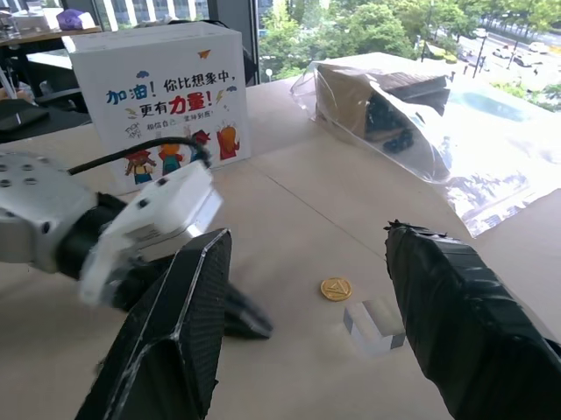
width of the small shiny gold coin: 0.023 m.
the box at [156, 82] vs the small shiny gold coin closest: The small shiny gold coin.
